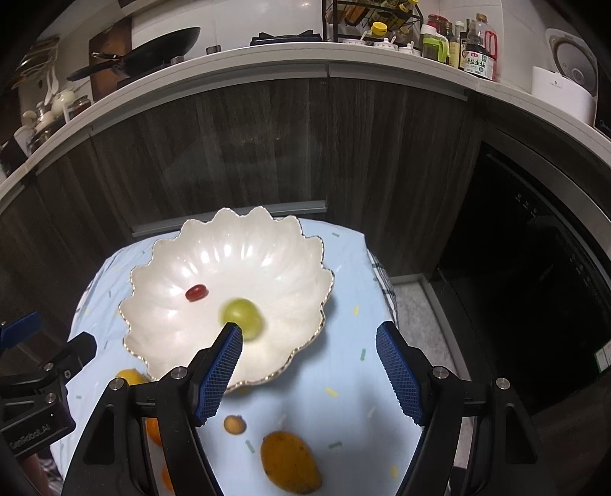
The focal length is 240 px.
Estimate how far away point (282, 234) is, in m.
0.347
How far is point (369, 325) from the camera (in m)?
0.282
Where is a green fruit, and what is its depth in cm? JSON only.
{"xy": [240, 310], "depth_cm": 26.9}
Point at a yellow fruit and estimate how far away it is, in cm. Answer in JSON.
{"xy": [287, 464], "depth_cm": 15.3}
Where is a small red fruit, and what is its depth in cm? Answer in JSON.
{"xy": [198, 292], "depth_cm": 31.3}
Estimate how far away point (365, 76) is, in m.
0.361
